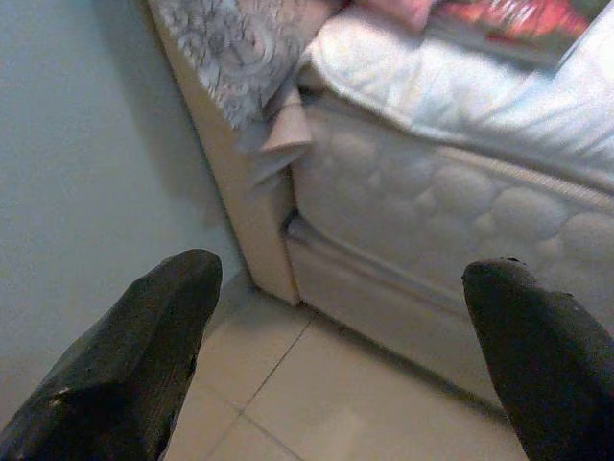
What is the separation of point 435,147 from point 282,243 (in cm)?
37.3

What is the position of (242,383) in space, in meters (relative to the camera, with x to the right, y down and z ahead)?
(-0.141, 0.309, 0.793)

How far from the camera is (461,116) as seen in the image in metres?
0.402

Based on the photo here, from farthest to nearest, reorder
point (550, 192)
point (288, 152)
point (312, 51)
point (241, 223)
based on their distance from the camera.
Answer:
point (241, 223) → point (288, 152) → point (312, 51) → point (550, 192)

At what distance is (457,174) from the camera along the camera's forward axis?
43.2cm

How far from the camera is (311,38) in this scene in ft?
1.528

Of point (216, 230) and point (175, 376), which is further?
point (216, 230)

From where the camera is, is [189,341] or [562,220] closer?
[189,341]

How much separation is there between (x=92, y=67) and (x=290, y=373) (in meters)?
0.633

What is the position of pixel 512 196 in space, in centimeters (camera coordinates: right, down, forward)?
(21.3, -3.8, 40.9)

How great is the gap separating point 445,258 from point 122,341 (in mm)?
497

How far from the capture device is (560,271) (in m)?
0.423

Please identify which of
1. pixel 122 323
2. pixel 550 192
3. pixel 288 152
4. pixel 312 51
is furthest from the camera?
pixel 288 152

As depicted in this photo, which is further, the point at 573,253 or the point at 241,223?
the point at 241,223

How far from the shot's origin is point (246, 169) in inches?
23.09

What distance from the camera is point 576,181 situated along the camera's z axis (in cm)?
37.0

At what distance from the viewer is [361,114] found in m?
0.455

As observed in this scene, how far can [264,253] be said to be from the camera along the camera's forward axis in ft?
2.575

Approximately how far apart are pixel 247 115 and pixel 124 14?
0.225 m

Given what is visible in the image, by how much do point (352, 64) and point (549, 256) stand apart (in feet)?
0.995

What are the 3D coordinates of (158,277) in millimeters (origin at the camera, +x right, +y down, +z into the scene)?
(-32, 9, 81)

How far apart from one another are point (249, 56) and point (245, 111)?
0.064 m

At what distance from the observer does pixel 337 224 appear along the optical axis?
0.604 m
